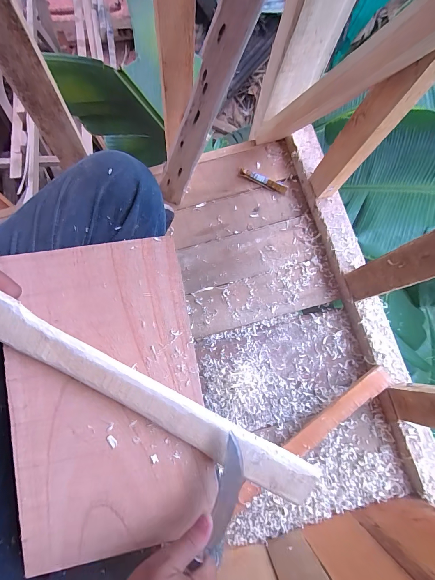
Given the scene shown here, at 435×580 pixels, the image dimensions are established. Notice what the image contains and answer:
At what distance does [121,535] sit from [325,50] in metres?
0.73

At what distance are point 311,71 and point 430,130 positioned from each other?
745 mm

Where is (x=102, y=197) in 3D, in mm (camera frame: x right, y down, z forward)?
(-139, -109, 339)

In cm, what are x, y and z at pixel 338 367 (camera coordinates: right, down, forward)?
(21.3, 14.1, 56.2)

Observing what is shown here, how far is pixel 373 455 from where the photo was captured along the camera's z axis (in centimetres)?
52.3

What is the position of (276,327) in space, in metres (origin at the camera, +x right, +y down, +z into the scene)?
(0.105, 0.072, 0.569)

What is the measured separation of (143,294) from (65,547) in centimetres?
27.1

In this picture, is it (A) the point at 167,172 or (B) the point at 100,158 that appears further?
(A) the point at 167,172

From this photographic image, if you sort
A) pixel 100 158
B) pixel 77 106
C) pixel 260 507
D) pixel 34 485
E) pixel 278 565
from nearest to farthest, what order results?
pixel 34 485 < pixel 100 158 < pixel 278 565 < pixel 260 507 < pixel 77 106

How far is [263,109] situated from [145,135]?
521 millimetres

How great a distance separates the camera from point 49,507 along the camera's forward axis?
0.933ft

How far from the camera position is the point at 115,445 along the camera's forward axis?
0.30 m

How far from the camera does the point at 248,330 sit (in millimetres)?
565

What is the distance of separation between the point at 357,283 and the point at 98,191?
17.08 inches

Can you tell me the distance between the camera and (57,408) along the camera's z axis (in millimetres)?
298

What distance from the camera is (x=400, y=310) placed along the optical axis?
1.50 meters

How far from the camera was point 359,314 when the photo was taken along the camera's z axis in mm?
547

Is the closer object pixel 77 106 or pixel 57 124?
pixel 57 124

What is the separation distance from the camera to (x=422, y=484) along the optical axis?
0.49 meters

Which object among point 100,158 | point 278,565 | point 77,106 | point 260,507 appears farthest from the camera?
point 77,106

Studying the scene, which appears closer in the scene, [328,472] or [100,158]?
[100,158]

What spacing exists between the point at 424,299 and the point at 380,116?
1.59 m

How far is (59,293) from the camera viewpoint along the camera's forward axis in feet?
1.04
